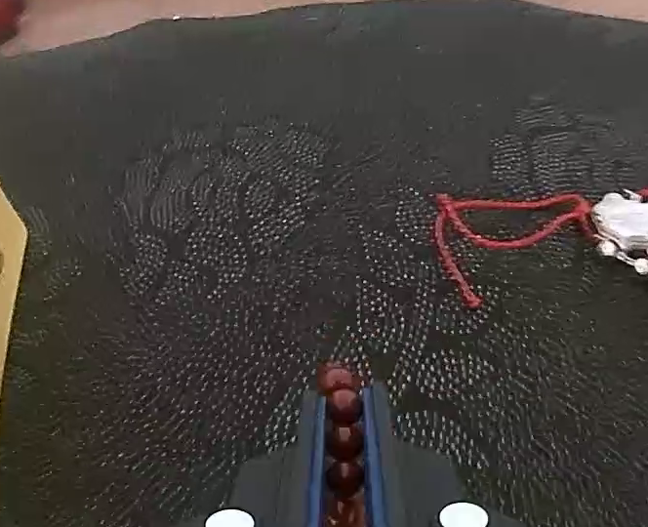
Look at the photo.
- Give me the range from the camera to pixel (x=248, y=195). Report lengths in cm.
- About 24.9 centimeters.
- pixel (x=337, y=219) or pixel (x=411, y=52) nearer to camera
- It looks like pixel (x=337, y=219) is nearer.
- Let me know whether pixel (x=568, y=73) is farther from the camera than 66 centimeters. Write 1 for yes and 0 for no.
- 0
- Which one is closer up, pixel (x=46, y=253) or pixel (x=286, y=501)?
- That's pixel (x=286, y=501).
